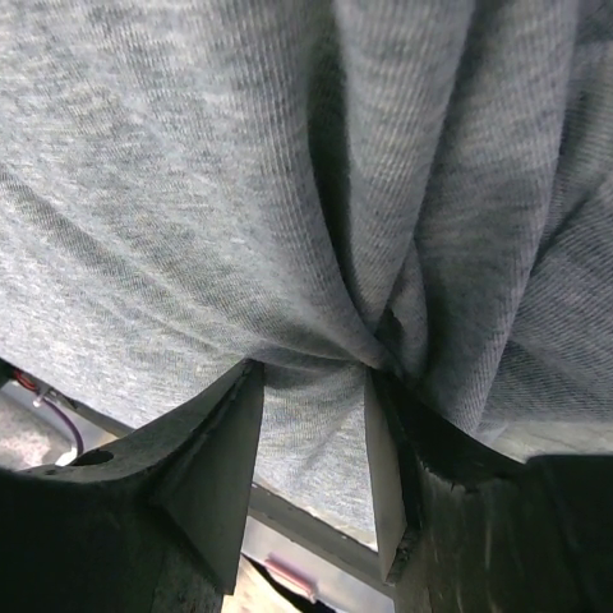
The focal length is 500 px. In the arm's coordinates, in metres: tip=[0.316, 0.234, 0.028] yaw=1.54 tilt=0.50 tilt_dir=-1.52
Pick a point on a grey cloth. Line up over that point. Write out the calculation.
Grey cloth: pixel (466, 197)
Going straight down, the gripper lands at: (312, 366)
Error right in the picture: about 0.031 m
Error up in the picture: about 0.074 m
Picture right, in the arm's axes = (cos(yaw), sin(yaw)) = (cos(1.54), sin(1.54)) = (0.031, 1.000)
Picture up, in the arm's axes = (-sin(yaw), cos(yaw)) = (-1.000, 0.031)
Move = error right * picture right + error up * picture up = 0.031 * (0.031, 1.000) + 0.074 * (-1.000, 0.031) = (-0.073, 0.033) m
New position = tip + move = (0.316, 0.234) + (-0.073, 0.033) = (0.243, 0.267) m
Distance to move = sqrt((-0.073)^2 + 0.033^2) = 0.080 m
Lined up to begin with (within 0.02 m)? 0.080 >= 0.02, so no
